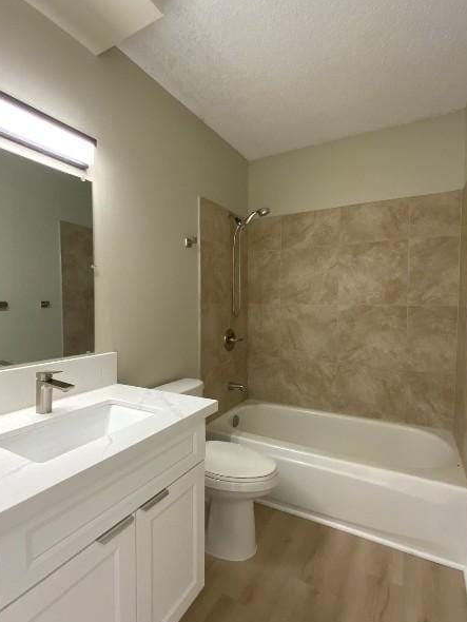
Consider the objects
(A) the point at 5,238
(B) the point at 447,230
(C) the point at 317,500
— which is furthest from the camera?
(B) the point at 447,230

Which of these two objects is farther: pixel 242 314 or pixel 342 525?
pixel 242 314

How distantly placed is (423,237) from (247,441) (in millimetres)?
1718

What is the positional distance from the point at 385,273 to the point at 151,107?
5.83 ft

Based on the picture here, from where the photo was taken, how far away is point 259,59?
1606 millimetres

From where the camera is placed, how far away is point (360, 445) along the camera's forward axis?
230 centimetres

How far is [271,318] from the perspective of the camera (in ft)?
8.77

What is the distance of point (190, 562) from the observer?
1.15 m

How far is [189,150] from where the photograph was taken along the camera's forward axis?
2.03m

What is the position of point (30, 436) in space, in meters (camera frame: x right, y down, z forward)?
(-0.64, 0.40, 0.97)

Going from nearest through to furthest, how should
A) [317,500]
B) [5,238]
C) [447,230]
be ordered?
[5,238], [317,500], [447,230]

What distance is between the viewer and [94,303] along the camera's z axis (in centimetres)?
143

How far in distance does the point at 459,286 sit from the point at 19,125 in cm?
242

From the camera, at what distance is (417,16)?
4.54 feet

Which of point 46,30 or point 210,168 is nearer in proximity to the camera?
point 46,30

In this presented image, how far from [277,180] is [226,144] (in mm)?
497

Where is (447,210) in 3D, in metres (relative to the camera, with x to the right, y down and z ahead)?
(1.33, -0.63, 2.14)

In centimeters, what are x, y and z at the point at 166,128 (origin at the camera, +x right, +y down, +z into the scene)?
(-39, -103, 183)

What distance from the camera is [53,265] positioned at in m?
1.26

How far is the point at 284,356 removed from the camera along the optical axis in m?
2.63

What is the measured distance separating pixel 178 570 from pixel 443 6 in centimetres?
232

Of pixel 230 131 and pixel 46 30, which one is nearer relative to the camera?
pixel 46 30

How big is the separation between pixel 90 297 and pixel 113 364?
33cm
